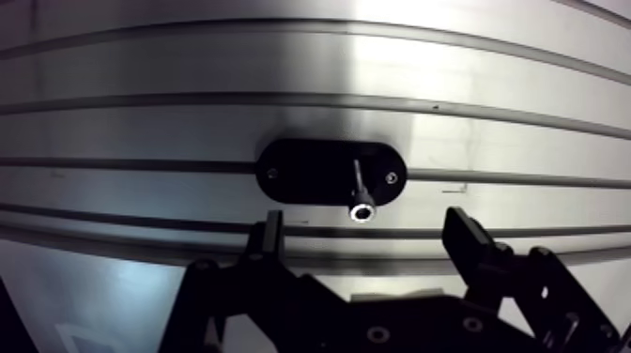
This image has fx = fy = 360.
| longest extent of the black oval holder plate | 0.104 m. |
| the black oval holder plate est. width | 0.044 m. |
